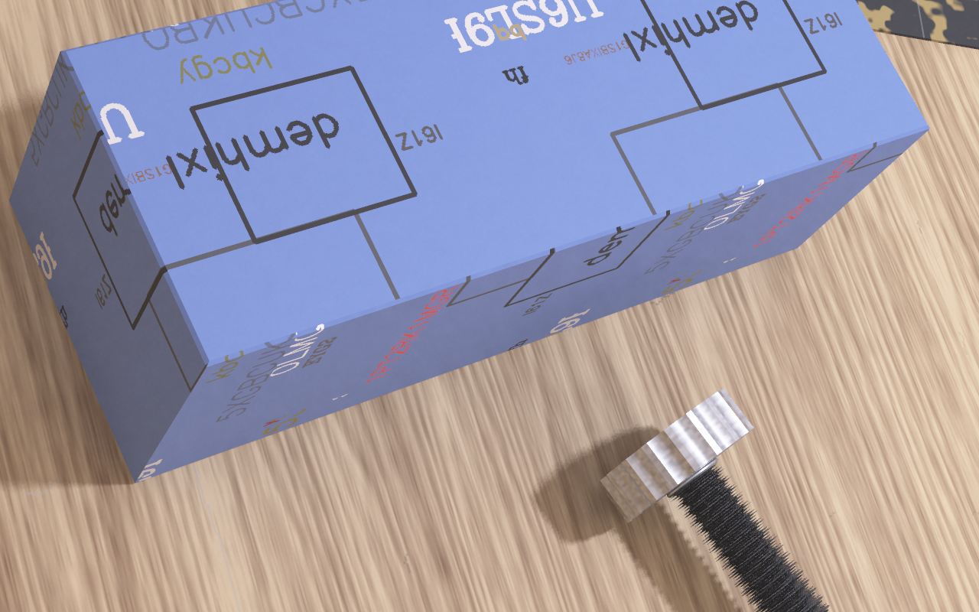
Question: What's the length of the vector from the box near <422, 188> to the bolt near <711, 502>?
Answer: 11.0 cm.

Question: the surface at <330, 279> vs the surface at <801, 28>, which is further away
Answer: The surface at <801, 28>.

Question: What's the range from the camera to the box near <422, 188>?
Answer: 43.1 cm.

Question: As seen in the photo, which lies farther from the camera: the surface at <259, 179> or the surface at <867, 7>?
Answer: The surface at <867, 7>.

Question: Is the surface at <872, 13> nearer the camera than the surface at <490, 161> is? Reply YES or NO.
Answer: NO.

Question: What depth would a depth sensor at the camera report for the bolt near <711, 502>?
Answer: 47.9 cm.

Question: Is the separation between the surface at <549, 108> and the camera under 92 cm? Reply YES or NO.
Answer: YES.

